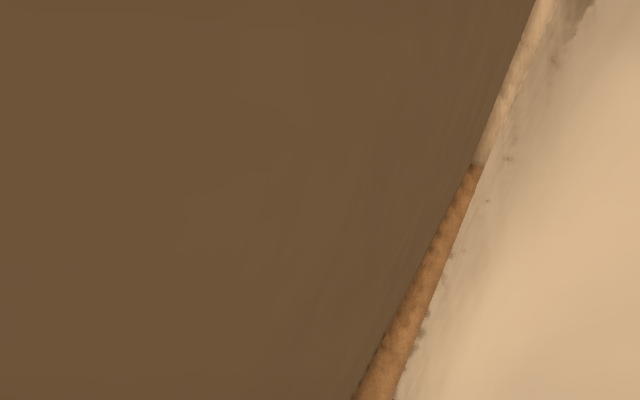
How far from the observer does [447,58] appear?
0.42 metres

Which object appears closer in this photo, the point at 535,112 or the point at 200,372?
the point at 200,372

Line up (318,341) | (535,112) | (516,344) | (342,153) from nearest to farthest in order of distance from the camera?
1. (516,344)
2. (342,153)
3. (318,341)
4. (535,112)

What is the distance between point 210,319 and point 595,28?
1.492ft

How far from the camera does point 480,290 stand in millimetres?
262

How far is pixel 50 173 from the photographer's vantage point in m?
0.08

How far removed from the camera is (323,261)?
0.29 m

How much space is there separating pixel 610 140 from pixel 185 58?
0.663 feet

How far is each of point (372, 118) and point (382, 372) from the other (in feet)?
5.05

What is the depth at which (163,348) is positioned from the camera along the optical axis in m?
0.14

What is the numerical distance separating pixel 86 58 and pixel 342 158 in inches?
7.41

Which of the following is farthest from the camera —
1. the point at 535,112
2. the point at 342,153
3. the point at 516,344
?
the point at 535,112

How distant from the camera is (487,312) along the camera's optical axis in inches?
7.89

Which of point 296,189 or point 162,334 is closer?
point 162,334

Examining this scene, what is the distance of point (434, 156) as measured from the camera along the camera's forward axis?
2.202 feet

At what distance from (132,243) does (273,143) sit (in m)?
0.09

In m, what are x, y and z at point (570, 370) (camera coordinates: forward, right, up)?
(0.079, 0.083, -0.057)

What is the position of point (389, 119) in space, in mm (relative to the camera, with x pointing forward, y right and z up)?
(302, 89, 103)

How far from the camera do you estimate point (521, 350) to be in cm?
11.7

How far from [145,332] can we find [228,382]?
0.12 meters

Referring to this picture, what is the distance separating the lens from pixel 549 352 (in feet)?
0.31

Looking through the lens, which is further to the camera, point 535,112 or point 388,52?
point 535,112

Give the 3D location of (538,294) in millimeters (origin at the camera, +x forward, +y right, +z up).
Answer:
(124, 114, -49)
